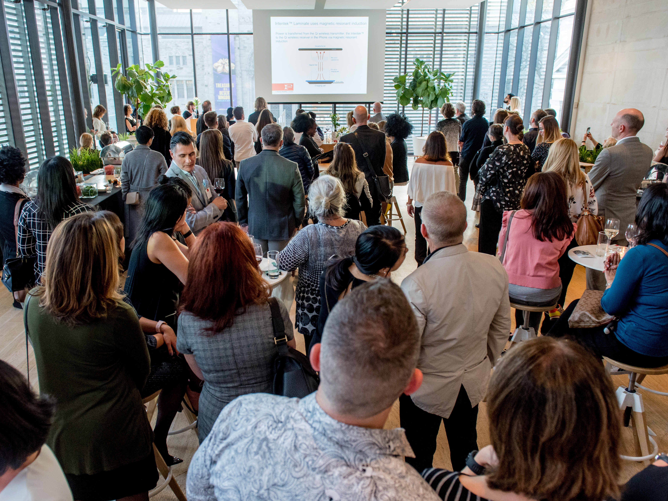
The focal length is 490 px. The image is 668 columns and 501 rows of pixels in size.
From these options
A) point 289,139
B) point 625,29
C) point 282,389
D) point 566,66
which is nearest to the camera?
point 282,389

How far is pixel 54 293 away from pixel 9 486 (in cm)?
66

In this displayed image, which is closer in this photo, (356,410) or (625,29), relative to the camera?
(356,410)

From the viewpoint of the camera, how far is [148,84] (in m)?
9.67

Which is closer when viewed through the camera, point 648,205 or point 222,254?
point 222,254

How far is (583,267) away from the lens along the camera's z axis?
5.77 meters

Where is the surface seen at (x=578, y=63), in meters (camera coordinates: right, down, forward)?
(4.59, -3.52, 9.20)

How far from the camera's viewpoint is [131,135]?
8354 mm

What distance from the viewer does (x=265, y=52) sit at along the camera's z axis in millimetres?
11885

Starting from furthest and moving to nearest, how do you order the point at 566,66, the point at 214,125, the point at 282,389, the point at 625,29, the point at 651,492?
the point at 566,66, the point at 625,29, the point at 214,125, the point at 282,389, the point at 651,492

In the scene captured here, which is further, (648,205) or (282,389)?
(648,205)

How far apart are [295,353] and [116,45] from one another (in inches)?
462

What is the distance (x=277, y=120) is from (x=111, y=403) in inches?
453

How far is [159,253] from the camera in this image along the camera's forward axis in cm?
236

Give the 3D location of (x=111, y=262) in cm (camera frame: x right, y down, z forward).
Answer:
(-80, 4, 175)

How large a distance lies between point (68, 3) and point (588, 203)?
28.6 ft

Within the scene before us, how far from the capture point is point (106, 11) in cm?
1060

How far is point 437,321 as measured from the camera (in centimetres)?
193

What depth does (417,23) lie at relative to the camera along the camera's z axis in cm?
1290

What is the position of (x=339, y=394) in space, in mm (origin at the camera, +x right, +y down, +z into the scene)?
(9, 262, 888)

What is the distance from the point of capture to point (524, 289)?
3176 mm

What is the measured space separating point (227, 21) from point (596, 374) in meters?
13.6

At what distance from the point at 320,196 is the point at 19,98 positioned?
6659mm
